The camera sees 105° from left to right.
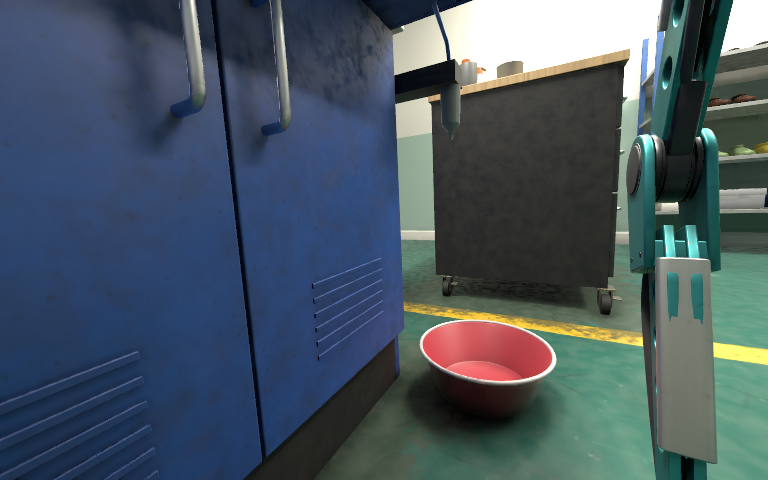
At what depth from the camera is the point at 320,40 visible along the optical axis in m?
0.432

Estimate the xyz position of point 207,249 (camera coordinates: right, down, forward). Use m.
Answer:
(-0.175, 0.009, 0.295)

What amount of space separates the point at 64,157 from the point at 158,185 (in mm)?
58

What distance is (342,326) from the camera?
489 mm

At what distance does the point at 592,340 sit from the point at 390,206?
2.405 feet

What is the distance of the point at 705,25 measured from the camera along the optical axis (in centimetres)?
24.1

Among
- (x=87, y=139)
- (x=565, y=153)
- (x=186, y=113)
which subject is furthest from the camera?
(x=565, y=153)

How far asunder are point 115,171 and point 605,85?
4.115 feet

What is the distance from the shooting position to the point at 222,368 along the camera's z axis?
311 millimetres

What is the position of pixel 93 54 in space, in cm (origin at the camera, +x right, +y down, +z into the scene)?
(-21.4, -13.7, 21.9)

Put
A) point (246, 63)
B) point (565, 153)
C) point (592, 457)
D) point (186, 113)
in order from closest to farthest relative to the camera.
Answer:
1. point (186, 113)
2. point (246, 63)
3. point (592, 457)
4. point (565, 153)

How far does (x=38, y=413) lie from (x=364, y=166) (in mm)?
468

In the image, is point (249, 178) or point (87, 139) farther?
point (249, 178)

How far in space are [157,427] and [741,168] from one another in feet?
10.610

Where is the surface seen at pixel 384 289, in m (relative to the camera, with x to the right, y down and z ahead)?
(0.001, 0.103, 0.618)

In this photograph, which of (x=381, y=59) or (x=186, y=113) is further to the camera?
(x=381, y=59)

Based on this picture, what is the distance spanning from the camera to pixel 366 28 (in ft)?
1.766

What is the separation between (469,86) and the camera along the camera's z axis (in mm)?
1143

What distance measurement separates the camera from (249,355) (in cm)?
33.9

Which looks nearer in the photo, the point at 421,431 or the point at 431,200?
the point at 421,431

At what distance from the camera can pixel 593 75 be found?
3.171 ft

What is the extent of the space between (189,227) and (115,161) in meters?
0.074

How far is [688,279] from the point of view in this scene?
0.257 metres
